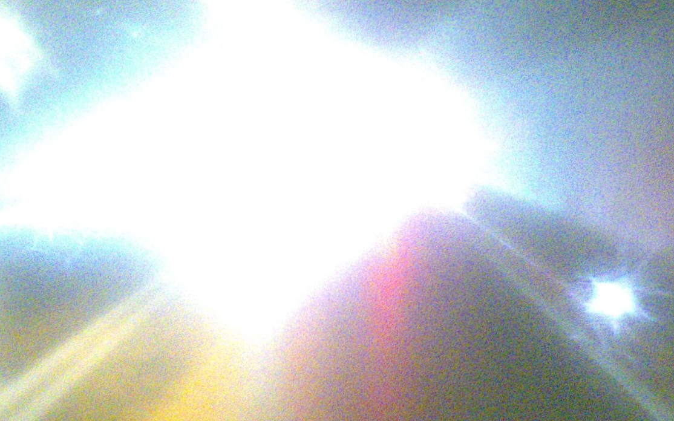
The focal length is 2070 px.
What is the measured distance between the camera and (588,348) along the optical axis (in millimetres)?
15196

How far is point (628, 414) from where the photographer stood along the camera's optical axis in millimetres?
11844

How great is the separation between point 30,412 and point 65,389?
110 centimetres

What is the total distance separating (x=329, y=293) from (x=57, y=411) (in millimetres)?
21804

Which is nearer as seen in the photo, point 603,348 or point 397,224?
point 603,348

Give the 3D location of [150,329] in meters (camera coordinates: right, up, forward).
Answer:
(-1.47, -0.94, 16.47)

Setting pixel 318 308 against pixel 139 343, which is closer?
pixel 139 343

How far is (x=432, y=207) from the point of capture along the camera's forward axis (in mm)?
33468

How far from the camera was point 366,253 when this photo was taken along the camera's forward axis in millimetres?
33444

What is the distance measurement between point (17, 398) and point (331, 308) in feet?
70.5

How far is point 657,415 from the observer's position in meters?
11.6

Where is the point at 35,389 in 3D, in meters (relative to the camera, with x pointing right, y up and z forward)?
(-1.80, -1.06, 12.47)

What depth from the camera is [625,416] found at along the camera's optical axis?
11234 millimetres

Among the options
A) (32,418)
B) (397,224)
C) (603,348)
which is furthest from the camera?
(397,224)

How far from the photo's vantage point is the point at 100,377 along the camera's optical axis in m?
13.3

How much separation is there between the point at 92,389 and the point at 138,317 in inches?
209

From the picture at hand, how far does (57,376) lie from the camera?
13324mm

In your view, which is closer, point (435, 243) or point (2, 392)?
point (2, 392)

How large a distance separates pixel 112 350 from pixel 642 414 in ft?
14.5

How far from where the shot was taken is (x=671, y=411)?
1184cm

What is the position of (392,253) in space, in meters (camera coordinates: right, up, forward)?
(0.90, -0.68, 33.42)

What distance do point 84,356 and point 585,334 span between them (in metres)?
4.13

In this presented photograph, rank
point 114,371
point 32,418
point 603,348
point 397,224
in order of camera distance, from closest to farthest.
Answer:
point 32,418 → point 114,371 → point 603,348 → point 397,224
